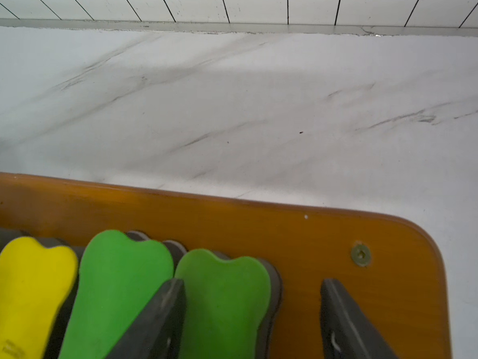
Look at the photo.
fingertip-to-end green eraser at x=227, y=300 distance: 10 millimeters
